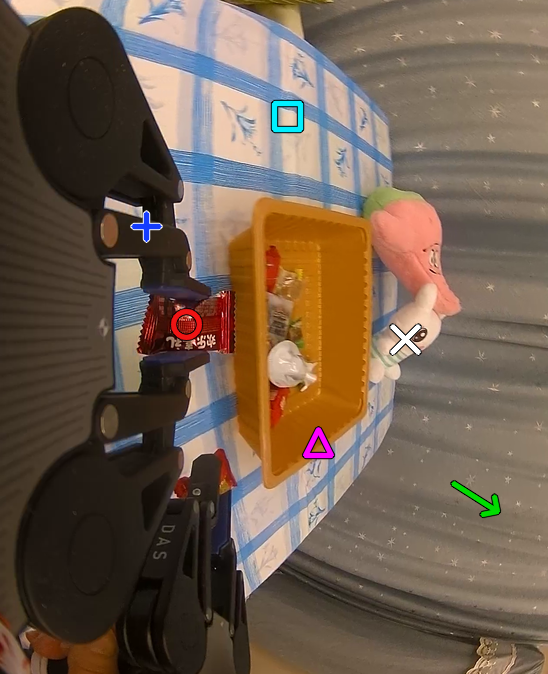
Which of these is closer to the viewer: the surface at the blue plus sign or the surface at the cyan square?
The surface at the blue plus sign.
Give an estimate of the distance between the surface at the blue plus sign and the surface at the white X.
49.4 centimeters.
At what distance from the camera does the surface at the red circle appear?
15.3 centimeters.
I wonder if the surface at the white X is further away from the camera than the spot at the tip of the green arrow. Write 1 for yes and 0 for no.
0
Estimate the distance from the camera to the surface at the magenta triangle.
36.8 centimeters.
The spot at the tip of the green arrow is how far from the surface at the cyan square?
105.2 centimeters.
